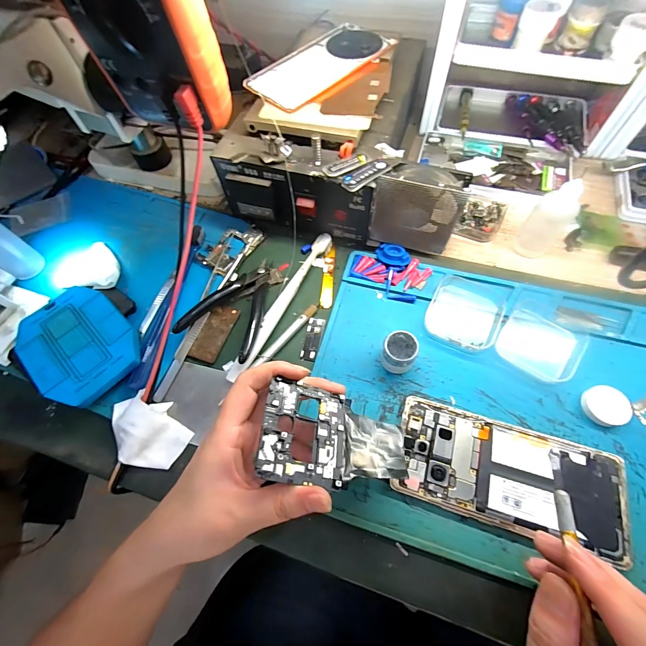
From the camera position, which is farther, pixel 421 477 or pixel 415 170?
pixel 415 170

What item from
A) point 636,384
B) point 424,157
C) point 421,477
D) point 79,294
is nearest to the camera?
point 421,477

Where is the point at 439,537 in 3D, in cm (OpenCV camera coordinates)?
(8.5, 15.7, 23.3)

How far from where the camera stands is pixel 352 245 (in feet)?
1.178

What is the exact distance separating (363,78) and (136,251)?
0.307 m

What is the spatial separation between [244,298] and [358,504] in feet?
0.714

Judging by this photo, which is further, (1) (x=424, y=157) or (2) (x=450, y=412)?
(1) (x=424, y=157)

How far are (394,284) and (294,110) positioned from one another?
0.624ft

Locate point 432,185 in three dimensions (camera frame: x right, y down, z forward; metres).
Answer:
(0.093, -0.118, 0.272)

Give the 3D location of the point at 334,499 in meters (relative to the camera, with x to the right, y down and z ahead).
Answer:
(0.009, 0.135, 0.244)

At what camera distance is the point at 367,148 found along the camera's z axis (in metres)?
0.299

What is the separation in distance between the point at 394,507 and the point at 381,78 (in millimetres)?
388

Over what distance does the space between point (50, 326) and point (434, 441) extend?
1.189 feet

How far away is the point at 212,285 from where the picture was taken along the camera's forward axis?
1.116ft

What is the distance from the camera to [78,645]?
0.232m

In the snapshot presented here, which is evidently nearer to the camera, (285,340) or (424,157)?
(285,340)

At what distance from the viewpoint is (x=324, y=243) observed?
13.65 inches

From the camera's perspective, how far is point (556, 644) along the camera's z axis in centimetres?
16.3

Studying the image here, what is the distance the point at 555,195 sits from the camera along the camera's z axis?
0.956 ft

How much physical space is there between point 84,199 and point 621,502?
0.618m

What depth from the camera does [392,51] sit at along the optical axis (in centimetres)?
33.4

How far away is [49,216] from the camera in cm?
39.7

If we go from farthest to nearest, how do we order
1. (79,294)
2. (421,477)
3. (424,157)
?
1. (424,157)
2. (79,294)
3. (421,477)
